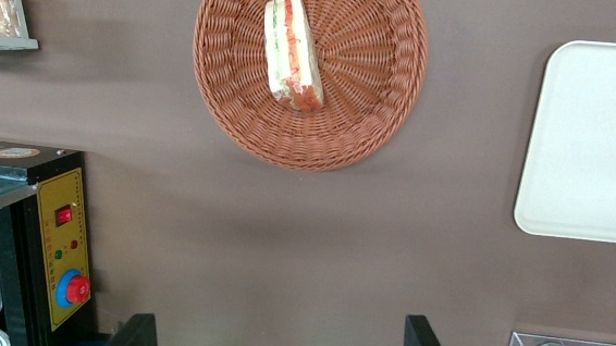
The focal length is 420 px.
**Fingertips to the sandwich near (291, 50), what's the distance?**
15.0 inches

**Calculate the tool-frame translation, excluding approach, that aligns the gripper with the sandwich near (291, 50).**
0.5 inches to the left, 6.0 inches up

